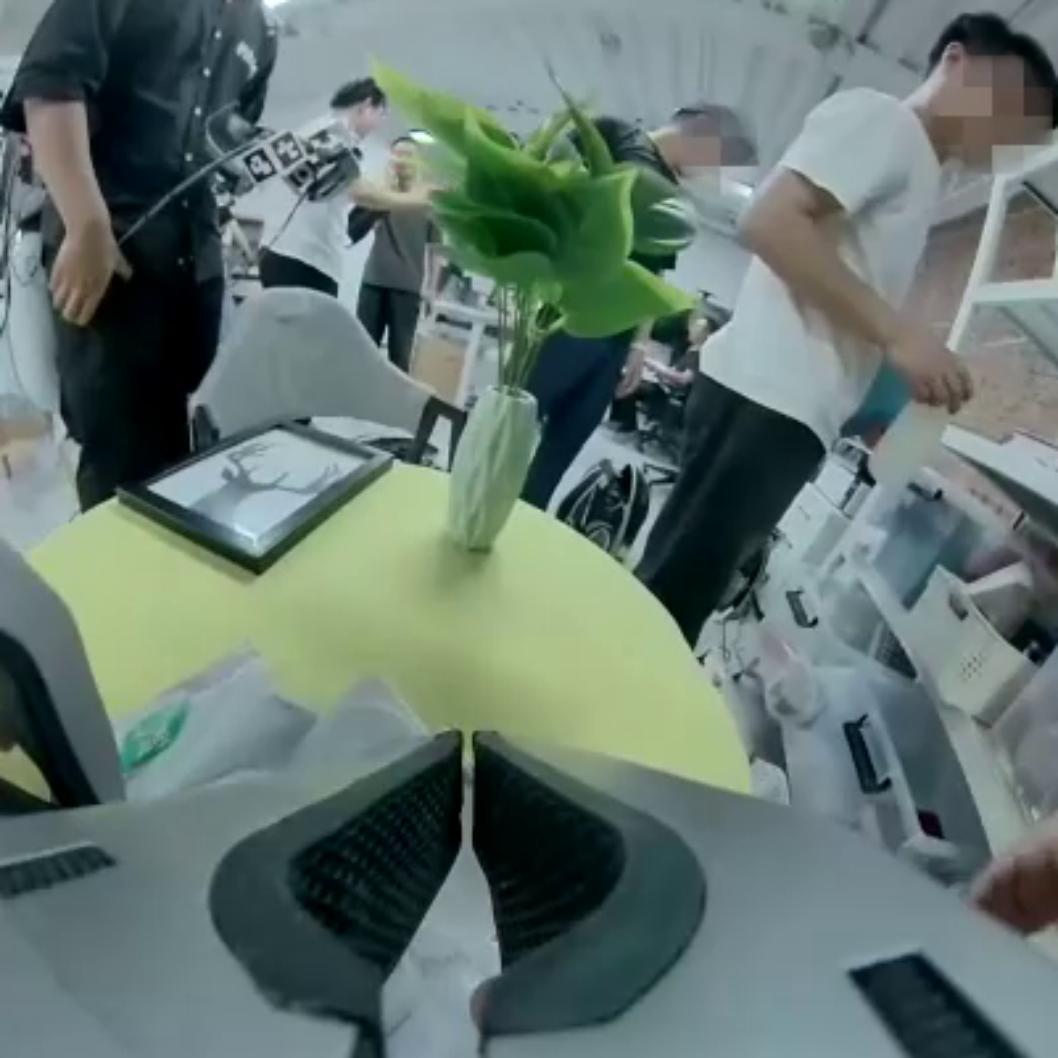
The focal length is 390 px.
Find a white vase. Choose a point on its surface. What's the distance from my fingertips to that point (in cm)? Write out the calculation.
Where the fingertips would meet: at (453, 727), depth ≈ 10.7 cm
White vase: at (494, 455), depth ≈ 27.0 cm
Ahead = object depth - fingertip depth = 27.0 - 10.7 = 16.3 cm
Right of the fingertips ≈ 1.8 cm
Down from the fingertips ≈ -11.3 cm
Total distance = sqrt(ahead^2 + right^2 + down^2) = sqrt(16.3^2 + 1.8^2 + (-11.3)^2) = 19.9 cm
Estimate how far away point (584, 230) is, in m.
0.146
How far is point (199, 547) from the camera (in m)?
0.247
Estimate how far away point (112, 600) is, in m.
0.190
